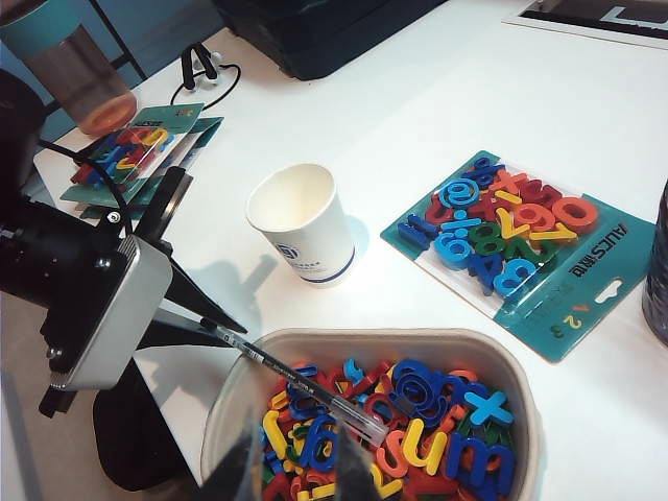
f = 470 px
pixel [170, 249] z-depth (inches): 12.6
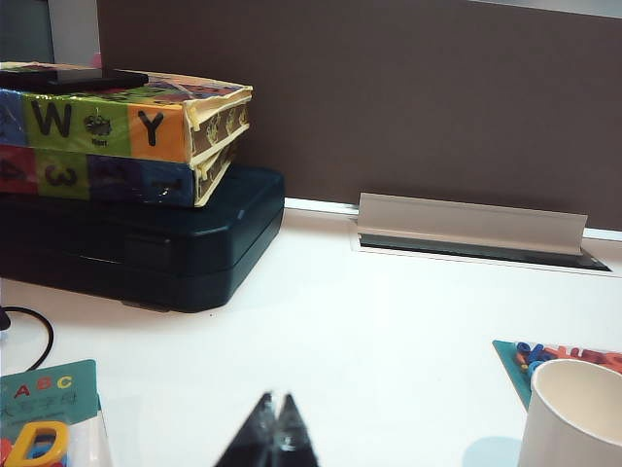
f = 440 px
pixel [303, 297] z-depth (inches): 19.5
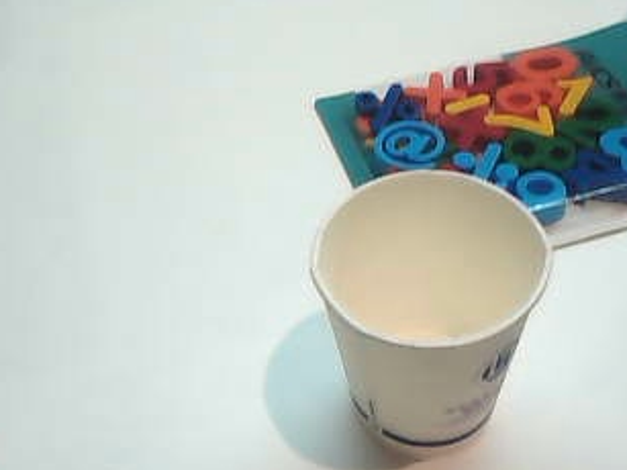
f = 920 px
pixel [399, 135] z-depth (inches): 17.3
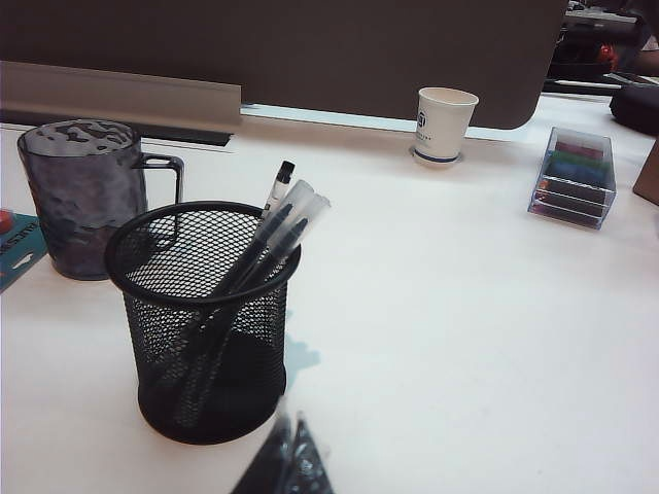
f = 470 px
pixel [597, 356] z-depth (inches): 13.0
